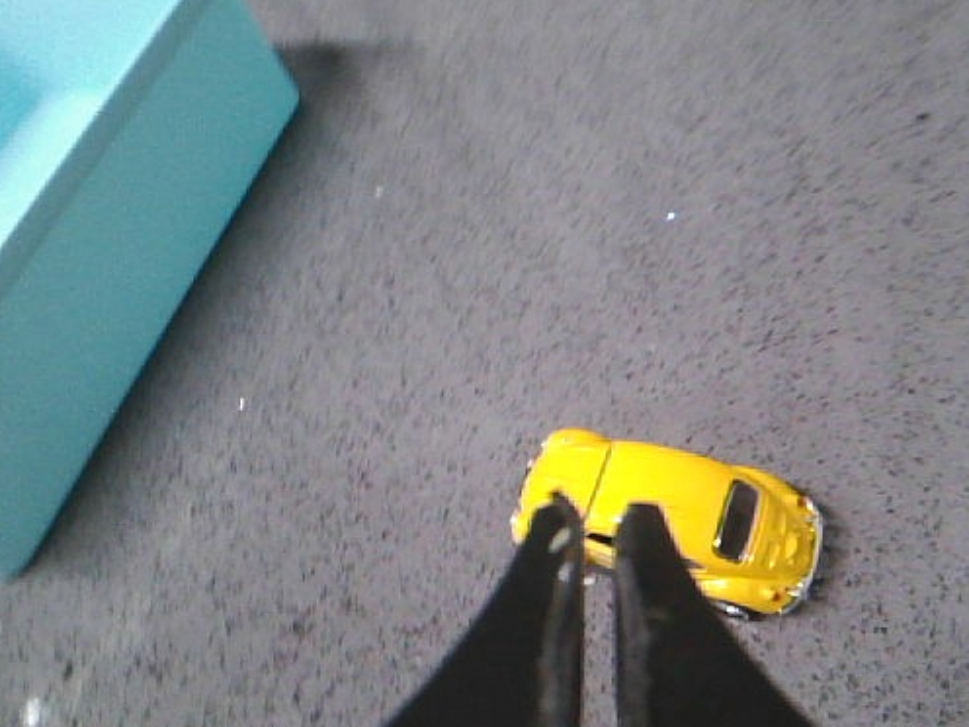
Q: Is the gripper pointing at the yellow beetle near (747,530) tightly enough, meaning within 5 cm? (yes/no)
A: no
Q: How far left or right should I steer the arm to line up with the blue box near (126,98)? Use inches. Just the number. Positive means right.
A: -8
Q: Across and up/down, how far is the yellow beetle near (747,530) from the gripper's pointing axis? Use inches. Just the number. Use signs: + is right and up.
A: (2, -4)
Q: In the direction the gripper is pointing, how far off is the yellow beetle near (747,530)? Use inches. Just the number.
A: 6
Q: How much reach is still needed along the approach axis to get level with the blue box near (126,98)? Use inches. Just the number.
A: 13
